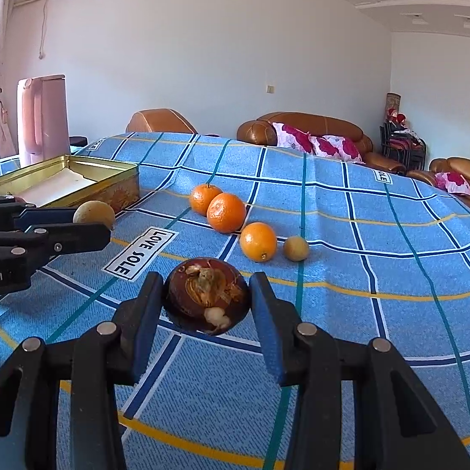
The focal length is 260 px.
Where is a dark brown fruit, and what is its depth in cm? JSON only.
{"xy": [206, 297], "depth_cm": 10.5}
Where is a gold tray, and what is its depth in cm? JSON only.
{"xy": [115, 187], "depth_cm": 32.6}
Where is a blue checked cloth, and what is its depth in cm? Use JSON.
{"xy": [401, 263], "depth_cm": 23.0}
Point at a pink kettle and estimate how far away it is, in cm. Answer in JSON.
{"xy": [43, 111], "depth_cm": 45.6}
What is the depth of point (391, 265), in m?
0.231
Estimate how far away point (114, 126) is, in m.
2.430
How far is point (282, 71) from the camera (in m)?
2.682
